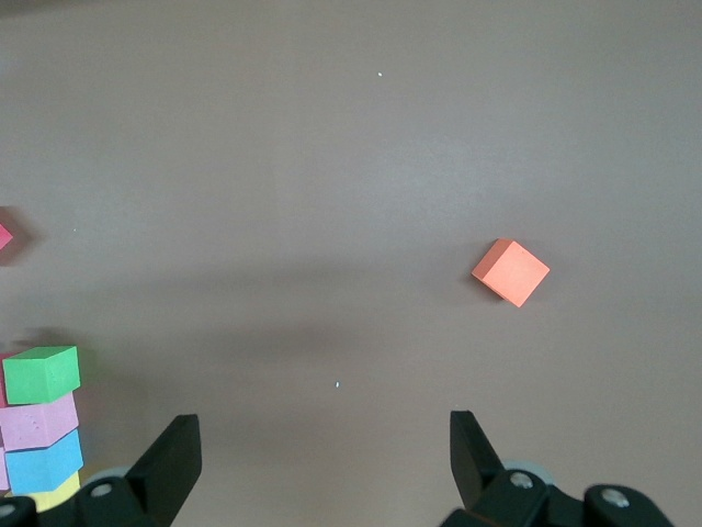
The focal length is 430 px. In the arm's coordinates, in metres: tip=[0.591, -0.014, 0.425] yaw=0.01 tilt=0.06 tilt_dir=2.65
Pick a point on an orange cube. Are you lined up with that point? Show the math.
Orange cube: at (508, 269)
Where the gripper would land: (360, 281)
Error right in the picture ≈ 0.186 m
Error up in the picture ≈ 0.020 m
Picture right, in the arm's axes = (cos(yaw), sin(yaw)) = (cos(0.01), sin(0.01)) = (1.000, 0.010)
Picture up, in the arm's axes = (-sin(yaw), cos(yaw)) = (-0.010, 1.000)
Move = error right × picture right + error up × picture up = 0.186 × (1.000, 0.010) + 0.020 × (-0.010, 1.000) = (0.186, 0.022) m
Goal = tip + move = (0.591, -0.014) + (0.186, 0.022) = (0.777, 0.008) m
Distance to move = √(0.186² + 0.022²) = 0.187 m
Lined up (within 0.02 m)? 0.187 ≥ 0.02, so no
